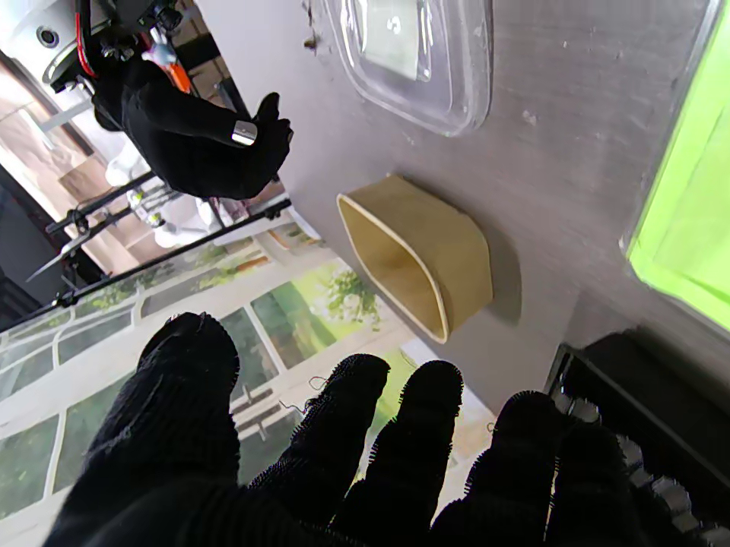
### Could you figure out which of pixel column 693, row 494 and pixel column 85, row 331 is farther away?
pixel column 85, row 331

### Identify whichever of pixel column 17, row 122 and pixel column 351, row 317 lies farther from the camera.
pixel column 17, row 122

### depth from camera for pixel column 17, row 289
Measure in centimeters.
386.4

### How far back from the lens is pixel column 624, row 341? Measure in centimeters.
23.9

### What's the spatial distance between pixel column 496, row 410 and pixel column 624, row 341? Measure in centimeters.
30.3

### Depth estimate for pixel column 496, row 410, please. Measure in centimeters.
51.2

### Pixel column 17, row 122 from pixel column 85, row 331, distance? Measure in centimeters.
252.5

